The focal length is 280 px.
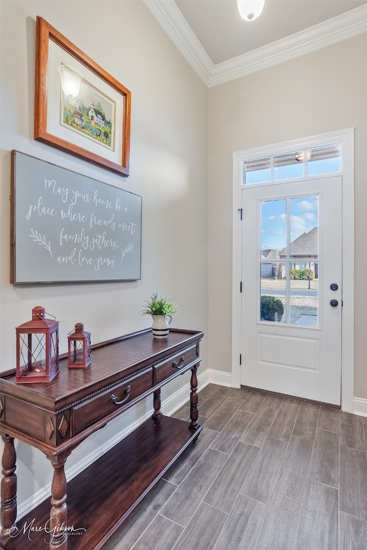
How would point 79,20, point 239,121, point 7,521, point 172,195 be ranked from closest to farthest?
point 7,521, point 79,20, point 172,195, point 239,121

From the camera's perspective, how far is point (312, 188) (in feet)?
8.38

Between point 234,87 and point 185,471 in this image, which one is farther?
point 234,87

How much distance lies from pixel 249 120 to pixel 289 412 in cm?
281

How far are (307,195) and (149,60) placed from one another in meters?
1.74

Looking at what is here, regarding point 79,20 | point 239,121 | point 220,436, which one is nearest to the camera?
point 79,20

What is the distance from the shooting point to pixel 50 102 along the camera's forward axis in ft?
4.50

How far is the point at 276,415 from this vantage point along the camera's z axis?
2340mm

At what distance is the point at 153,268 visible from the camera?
86.2 inches

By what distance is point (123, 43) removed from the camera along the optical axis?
187 centimetres

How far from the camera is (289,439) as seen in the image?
6.62 ft

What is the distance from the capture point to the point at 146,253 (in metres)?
2.10

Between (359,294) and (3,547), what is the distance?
2.73m

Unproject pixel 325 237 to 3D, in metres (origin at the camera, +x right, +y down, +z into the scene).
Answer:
(1.28, -0.34, 2.51)

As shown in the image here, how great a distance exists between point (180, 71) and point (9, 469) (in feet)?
10.1

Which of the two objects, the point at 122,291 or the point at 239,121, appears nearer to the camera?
the point at 122,291

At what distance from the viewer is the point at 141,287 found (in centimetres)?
205

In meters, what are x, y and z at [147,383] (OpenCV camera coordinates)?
(-0.19, 0.56, 1.44)

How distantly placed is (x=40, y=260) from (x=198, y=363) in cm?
121

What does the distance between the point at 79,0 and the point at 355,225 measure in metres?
2.47

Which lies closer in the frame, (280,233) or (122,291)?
(122,291)

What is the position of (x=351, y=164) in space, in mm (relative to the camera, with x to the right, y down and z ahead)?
(1444, -945, 2387)

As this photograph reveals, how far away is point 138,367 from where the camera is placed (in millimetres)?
1364
